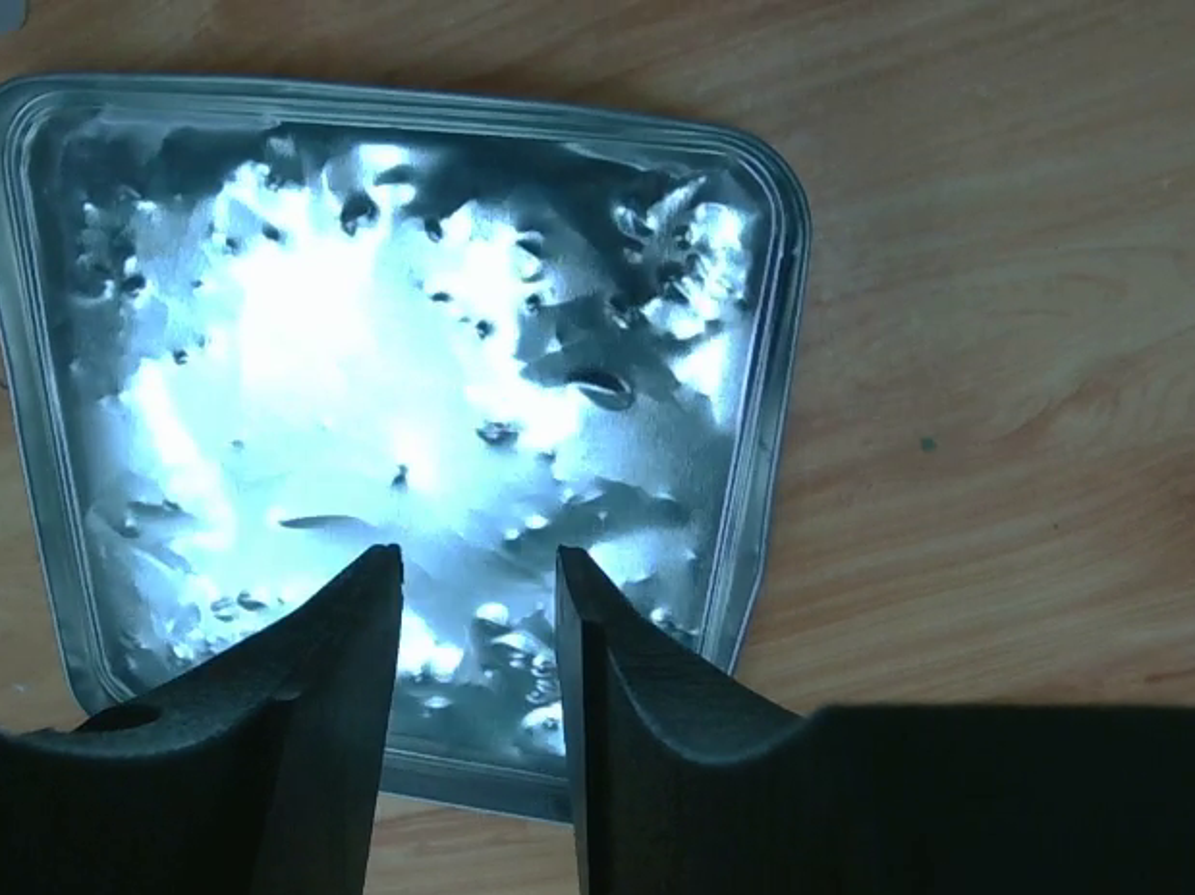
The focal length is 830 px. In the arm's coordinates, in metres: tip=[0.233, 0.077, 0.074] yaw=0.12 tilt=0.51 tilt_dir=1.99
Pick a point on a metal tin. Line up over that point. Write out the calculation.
Metal tin: pixel (394, 317)
Spot straight below the gripper: (526, 448)
Error right in the image ~ -0.031 m
Error up in the image ~ 0.032 m
Image right, in the arm's axes = (cos(yaw), sin(yaw)) = (cos(0.12), sin(0.12)) = (0.993, 0.120)
Image up, in the arm's axes = (-sin(yaw), cos(yaw)) = (-0.120, 0.993)
Move = error right * image right + error up * image up = -0.031 * (0.993, 0.120) + 0.032 * (-0.120, 0.993) = (-0.035, 0.028) m
Goal = tip + move = (0.233, 0.077) + (-0.035, 0.028) = (0.198, 0.105) m
Distance to move = sqrt((-0.035)**2 + 0.028**2) = 0.045 m
Lined up already (within 0.02 m)? 0.045 >= 0.02, so no
